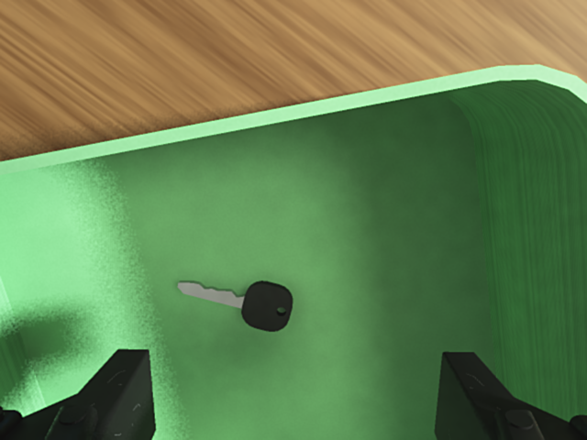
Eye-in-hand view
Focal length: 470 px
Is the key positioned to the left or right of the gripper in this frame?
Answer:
left
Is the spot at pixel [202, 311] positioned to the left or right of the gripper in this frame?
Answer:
left
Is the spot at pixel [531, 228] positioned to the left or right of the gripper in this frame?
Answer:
right
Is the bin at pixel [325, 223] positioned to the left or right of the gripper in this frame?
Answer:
right
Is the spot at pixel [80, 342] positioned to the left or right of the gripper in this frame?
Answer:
left
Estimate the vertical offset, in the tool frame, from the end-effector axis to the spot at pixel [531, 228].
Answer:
up 1.3 inches
